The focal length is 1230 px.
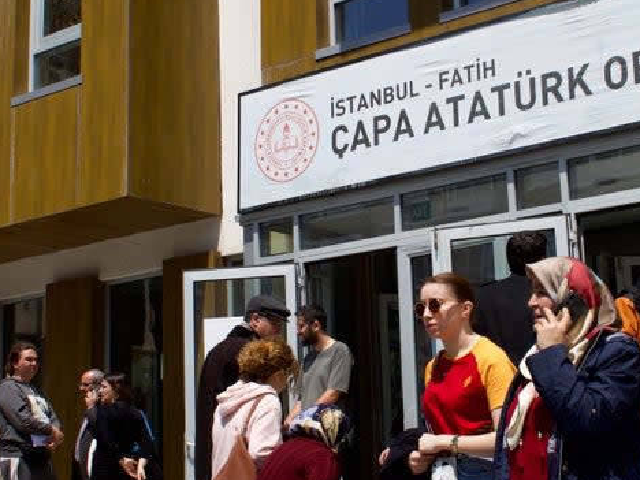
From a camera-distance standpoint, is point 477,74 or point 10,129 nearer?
point 477,74

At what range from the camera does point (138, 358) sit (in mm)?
13226

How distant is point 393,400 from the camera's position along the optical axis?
11291 mm

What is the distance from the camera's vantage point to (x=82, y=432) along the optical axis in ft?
34.8

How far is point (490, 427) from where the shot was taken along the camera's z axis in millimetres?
4712

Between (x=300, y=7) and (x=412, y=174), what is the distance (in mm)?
2599

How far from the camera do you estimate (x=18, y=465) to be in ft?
34.7

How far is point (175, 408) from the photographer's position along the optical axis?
12.0 metres

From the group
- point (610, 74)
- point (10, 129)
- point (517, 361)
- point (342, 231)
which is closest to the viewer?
point (517, 361)

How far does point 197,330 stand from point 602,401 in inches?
311

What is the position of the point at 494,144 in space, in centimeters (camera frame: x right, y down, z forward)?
(133, -73, 930)

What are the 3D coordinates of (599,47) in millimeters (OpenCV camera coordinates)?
(2018, -1393, 8716)

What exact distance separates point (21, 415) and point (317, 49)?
13.6ft

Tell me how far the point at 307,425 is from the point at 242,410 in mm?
417

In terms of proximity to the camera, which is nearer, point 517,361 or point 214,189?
point 517,361

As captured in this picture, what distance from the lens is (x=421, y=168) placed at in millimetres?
9737

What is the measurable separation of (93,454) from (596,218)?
4541mm

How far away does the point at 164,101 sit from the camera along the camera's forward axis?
11.6 meters

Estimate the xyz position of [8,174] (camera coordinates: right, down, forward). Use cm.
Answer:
(-307, -65, 1243)

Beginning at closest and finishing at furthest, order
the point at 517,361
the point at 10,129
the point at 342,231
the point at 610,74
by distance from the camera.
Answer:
1. the point at 517,361
2. the point at 610,74
3. the point at 342,231
4. the point at 10,129

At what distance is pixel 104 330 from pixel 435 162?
526 centimetres

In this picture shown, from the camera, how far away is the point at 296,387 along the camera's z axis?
8.90m

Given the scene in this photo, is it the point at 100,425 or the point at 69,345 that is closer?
the point at 100,425
